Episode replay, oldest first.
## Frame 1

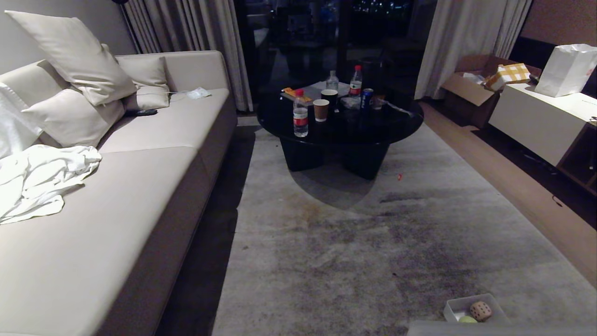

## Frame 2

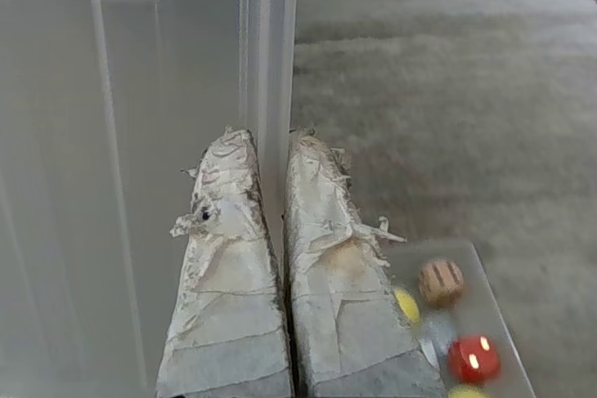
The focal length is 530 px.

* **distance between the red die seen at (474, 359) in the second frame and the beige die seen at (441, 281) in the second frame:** 0.11 m
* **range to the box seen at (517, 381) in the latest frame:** 0.63 m
